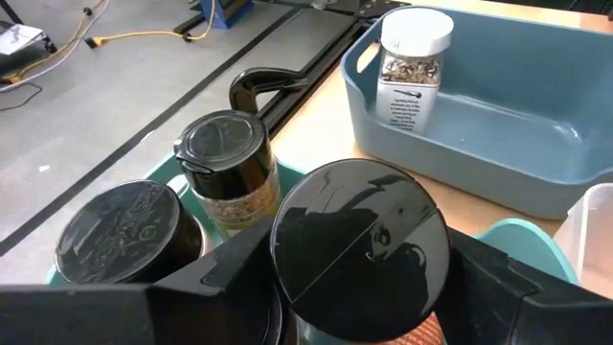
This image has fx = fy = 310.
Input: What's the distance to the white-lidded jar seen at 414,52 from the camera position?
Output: 201 millimetres.
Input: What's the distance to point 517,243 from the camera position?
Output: 144 millimetres.
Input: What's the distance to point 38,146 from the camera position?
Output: 1635 millimetres.
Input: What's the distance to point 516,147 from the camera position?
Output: 274 millimetres.
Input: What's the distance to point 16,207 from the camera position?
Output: 1376 millimetres.
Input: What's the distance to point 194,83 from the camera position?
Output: 1902 millimetres.
